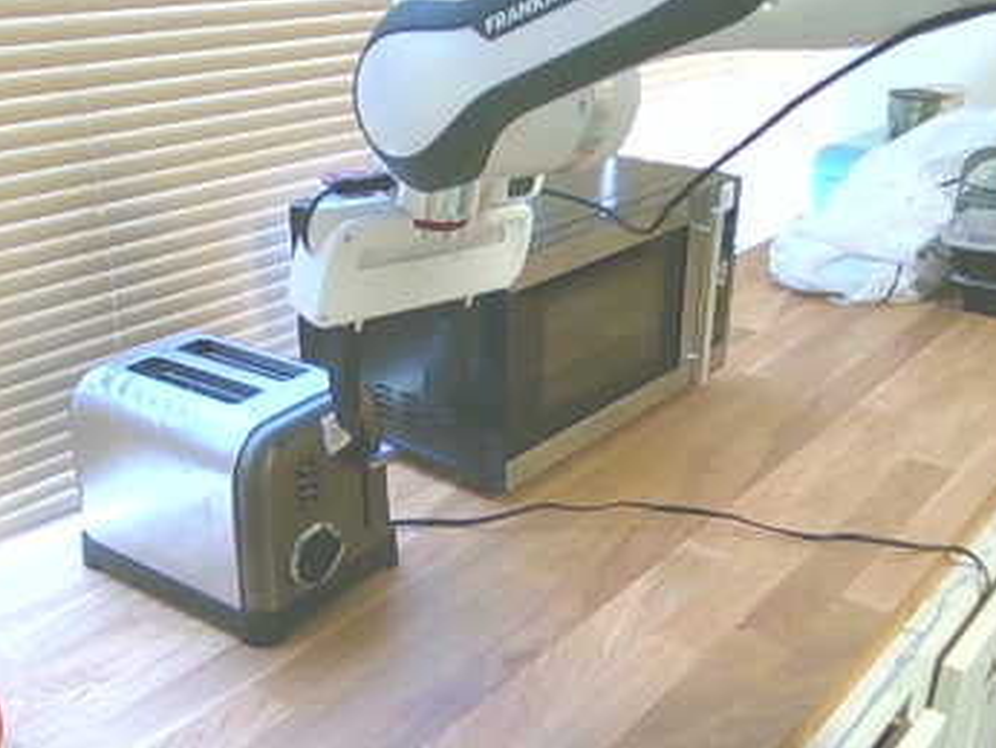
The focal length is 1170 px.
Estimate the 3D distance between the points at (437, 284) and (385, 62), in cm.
23.1
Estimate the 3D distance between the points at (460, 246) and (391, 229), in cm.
7.5
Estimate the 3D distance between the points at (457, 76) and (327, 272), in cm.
19.3
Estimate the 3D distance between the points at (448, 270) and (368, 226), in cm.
9.3
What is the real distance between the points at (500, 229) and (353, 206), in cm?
13.8
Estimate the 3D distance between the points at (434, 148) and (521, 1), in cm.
8.9
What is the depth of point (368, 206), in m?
0.764
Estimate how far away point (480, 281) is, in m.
0.863
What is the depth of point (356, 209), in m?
0.755
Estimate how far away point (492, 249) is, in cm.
85.5
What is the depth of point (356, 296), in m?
0.779
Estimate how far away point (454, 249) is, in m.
0.826
